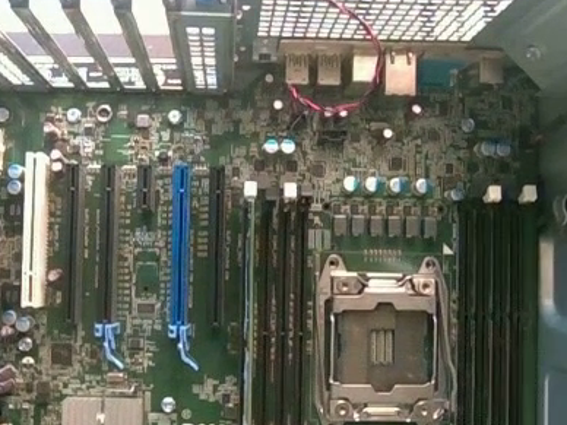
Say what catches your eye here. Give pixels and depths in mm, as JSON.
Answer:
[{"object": "CPU socket", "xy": [377, 348], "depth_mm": 333}]

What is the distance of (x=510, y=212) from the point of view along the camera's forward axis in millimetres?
348

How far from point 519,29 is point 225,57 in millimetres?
139

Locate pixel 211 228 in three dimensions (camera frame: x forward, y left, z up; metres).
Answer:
(0.329, 0.042, -0.009)

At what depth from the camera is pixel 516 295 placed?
0.345m

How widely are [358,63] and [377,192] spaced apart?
2.90 inches

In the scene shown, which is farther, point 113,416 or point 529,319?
point 529,319

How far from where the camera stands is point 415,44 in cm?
31.9

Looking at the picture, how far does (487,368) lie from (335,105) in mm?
176

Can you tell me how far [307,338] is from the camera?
33.0 centimetres

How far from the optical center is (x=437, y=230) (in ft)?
1.134

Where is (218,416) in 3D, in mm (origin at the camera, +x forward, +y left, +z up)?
(322, 37, -118)

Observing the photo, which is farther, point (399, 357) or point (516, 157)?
point (516, 157)

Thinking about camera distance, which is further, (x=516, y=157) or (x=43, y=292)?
(x=516, y=157)

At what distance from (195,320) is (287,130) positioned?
0.403ft

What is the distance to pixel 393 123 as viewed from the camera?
0.349 m

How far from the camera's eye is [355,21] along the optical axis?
291 mm

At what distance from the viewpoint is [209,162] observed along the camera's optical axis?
33.6 cm
